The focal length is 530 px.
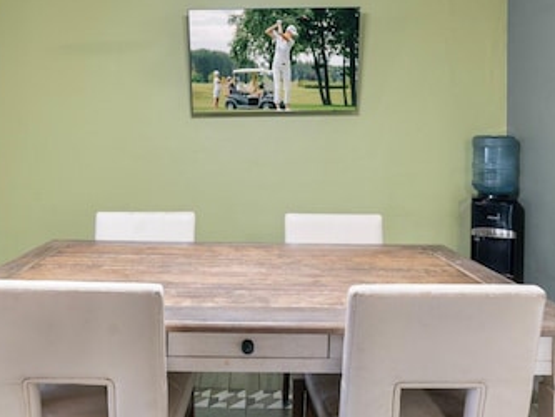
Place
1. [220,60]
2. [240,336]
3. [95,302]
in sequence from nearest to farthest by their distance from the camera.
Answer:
1. [95,302]
2. [240,336]
3. [220,60]

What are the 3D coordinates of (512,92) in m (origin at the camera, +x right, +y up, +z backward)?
(1.72, 0.86, -3.93)

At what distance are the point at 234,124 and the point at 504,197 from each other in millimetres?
1976

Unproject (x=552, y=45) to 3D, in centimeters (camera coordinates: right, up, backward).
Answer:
(174, 104, -339)

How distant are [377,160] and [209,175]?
50.0 inches

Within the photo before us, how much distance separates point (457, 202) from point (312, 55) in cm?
155

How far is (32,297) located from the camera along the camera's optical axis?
1233 millimetres

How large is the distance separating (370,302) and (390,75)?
118 inches

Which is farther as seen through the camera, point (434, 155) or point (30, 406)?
point (434, 155)

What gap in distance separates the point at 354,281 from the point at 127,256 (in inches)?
36.2

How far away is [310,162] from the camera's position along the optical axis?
13.1 ft

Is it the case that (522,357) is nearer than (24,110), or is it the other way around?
(522,357)

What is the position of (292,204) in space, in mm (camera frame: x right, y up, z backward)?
(106, 43, -4027)

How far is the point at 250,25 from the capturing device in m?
3.72

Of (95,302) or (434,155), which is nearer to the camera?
(95,302)

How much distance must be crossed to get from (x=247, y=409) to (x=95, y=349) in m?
1.60

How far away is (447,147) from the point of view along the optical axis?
403cm

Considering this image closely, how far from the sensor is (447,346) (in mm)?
1321

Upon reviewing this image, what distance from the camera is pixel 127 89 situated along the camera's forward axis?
385 centimetres

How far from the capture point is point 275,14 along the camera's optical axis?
12.2ft

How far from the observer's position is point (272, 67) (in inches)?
149

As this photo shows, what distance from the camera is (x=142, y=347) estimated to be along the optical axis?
129 centimetres

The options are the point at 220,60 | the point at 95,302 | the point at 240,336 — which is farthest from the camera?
the point at 220,60
